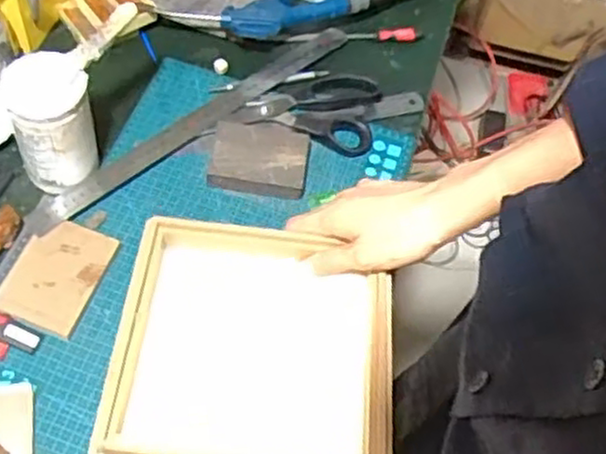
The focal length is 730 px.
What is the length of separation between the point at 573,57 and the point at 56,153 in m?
1.315

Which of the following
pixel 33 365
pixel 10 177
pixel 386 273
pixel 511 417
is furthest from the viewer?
pixel 10 177

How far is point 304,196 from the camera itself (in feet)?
2.466

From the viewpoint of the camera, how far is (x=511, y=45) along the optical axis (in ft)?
5.465

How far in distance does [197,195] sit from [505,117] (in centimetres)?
127.9

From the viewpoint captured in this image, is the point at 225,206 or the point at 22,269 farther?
the point at 225,206

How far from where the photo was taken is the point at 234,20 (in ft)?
2.646

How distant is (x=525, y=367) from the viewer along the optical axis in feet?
1.052

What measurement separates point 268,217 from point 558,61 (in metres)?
1.168

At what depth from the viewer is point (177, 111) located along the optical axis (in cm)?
79.4

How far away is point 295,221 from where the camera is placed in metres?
0.571

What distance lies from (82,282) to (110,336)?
5.6 cm

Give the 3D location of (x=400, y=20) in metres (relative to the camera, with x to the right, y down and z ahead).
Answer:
(0.125, -0.267, 0.943)

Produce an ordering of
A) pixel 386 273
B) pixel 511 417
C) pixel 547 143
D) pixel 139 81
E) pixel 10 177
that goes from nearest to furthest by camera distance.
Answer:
pixel 511 417 < pixel 547 143 < pixel 386 273 < pixel 10 177 < pixel 139 81

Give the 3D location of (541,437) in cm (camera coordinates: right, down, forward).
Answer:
(8.9, 7.9, 28.6)

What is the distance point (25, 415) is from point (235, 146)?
328 millimetres

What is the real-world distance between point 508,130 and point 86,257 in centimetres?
137.6

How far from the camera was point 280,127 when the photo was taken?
0.791 meters

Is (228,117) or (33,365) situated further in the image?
(228,117)

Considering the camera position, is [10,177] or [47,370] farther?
[10,177]

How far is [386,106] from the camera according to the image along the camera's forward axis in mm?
833

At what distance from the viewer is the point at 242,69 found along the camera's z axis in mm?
841

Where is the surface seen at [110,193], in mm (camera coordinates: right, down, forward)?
(-195, -34, 723)
